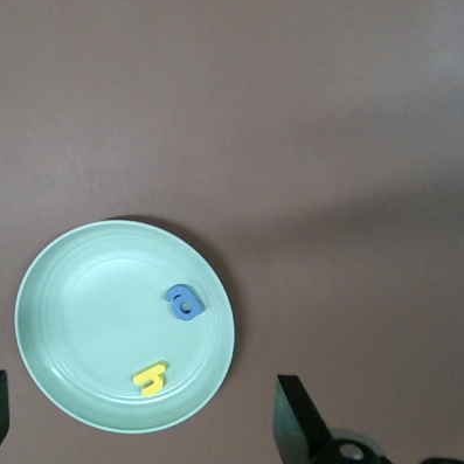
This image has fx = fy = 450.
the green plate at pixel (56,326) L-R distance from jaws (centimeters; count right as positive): -9.9
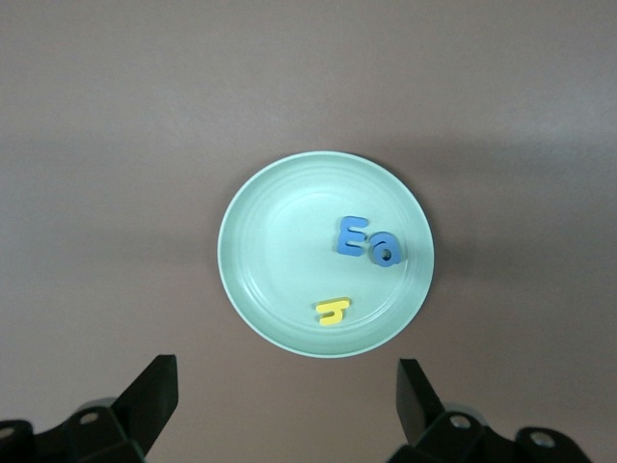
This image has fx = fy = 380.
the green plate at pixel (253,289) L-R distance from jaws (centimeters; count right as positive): -4.9
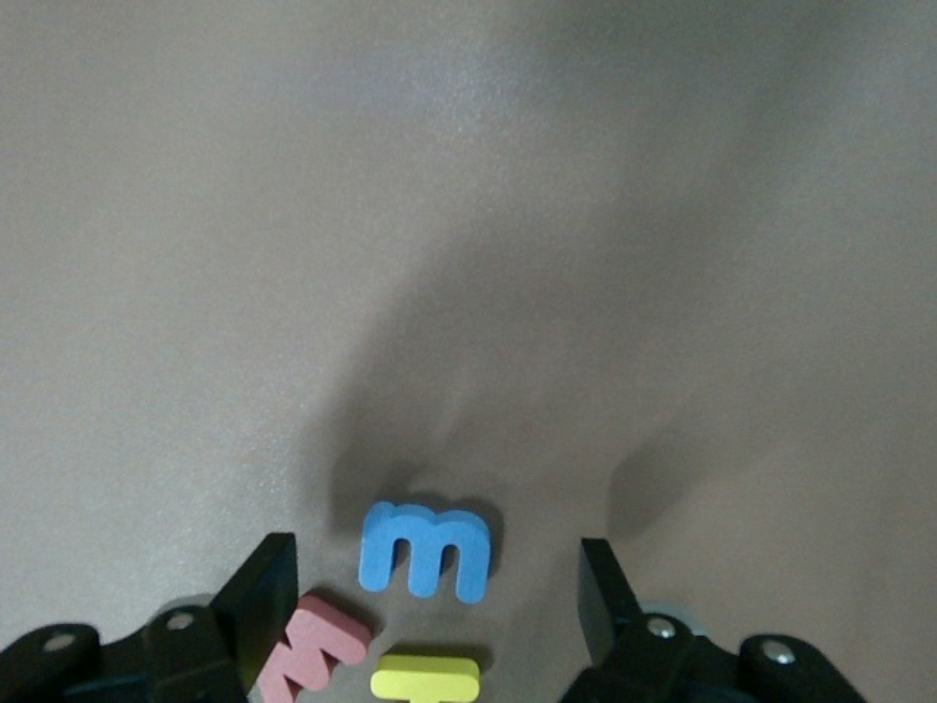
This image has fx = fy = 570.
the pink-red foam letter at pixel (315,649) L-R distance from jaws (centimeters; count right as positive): -3.5
